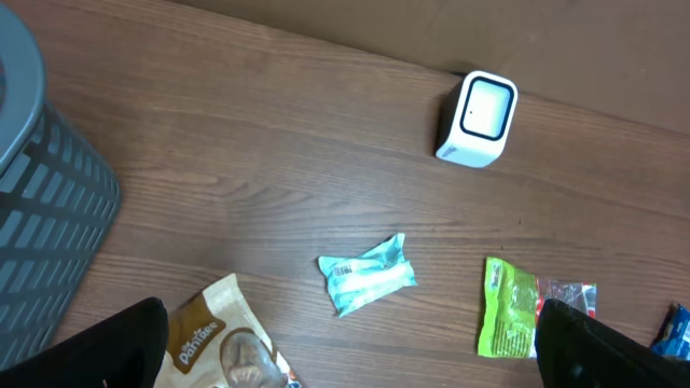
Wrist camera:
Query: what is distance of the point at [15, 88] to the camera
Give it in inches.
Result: 8 inches
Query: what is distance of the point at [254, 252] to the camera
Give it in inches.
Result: 19 inches
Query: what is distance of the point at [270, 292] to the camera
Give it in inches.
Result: 19 inches
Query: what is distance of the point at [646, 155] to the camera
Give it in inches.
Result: 26 inches
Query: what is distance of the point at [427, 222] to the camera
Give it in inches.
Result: 21 inches
